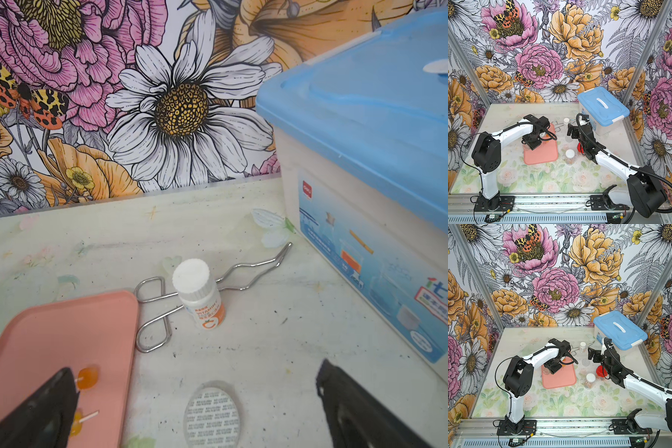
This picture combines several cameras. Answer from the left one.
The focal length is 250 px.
Compared with the jaws, is the round seal disc at (212, 412) on the left or the right?
=> right
In which direction and by how much should the end effector translate sideways to align with the white vitamin bottle at (197, 295)? (Unit: m)
=> 0.004 left
how far forward must the claw go to be level with the round seal disc at (212, 412)
(Unit: m) Just the number.
=> 0.087
Could you estimate how far the white vitamin bottle at (197, 295) is from the camera? (Unit: m) Just the number.
=> 0.257
